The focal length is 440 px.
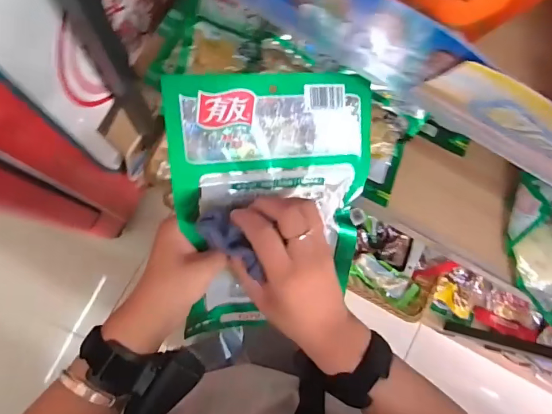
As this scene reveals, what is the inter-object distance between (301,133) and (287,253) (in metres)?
0.12

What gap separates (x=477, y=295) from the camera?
1.00 metres

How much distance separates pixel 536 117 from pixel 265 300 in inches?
9.14

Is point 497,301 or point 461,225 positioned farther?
point 497,301

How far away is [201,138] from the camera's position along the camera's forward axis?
14.09 inches

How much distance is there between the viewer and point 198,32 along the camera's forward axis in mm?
623

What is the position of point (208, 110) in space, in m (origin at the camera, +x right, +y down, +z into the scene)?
(-0.055, -0.079, 0.357)

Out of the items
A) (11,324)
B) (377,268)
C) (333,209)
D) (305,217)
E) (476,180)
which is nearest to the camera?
(305,217)

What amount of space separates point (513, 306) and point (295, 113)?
860 mm

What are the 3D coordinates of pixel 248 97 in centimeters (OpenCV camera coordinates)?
(-2.3, -9.4, 37.0)

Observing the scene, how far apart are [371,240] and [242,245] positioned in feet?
2.21

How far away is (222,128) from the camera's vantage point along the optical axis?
0.36 m

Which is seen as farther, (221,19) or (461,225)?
(461,225)

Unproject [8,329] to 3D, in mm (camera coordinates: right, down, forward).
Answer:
(-1342, 616, 2187)

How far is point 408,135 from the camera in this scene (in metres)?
0.68

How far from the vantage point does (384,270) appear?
95.2cm

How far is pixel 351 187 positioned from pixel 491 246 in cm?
38.6

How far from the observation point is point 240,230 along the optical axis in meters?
0.34

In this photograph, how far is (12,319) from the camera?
7.141 feet

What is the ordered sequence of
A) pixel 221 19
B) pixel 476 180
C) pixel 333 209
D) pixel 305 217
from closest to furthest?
pixel 305 217
pixel 333 209
pixel 221 19
pixel 476 180

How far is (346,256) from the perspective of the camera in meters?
0.45

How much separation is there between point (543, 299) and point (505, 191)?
17.3 cm

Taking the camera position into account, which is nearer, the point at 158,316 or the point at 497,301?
the point at 158,316
